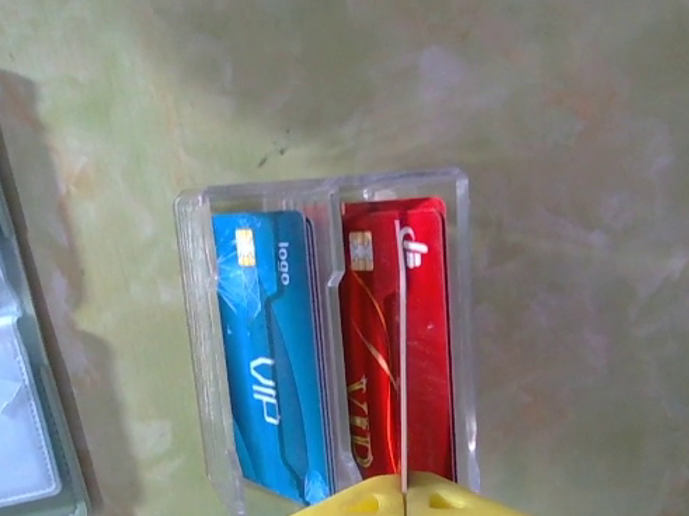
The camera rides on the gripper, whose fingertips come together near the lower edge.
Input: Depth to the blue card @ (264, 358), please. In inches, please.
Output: 6.4
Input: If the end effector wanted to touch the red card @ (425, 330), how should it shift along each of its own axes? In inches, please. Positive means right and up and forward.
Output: (+0.3, +0.1, +2.2)
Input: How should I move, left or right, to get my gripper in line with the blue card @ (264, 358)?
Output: left
